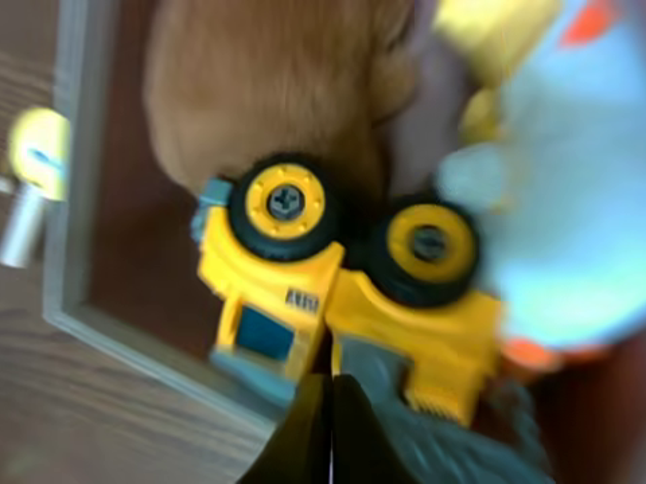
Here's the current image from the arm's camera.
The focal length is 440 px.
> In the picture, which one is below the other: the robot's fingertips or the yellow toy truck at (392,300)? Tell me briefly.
The robot's fingertips appear below the yellow toy truck at (392,300) in the picture.
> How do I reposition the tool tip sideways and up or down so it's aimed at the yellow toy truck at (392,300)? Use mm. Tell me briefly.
19 mm right and 5 mm up.
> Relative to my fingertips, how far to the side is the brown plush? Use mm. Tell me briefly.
14 mm left or so.
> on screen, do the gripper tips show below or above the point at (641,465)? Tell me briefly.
In the picture, the gripper tips are above the point at (641,465).
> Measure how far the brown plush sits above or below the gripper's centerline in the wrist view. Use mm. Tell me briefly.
62 mm up in the wrist view.
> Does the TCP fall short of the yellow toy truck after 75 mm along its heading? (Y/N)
N
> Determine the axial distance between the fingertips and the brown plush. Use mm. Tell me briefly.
About 70 mm, forward only.
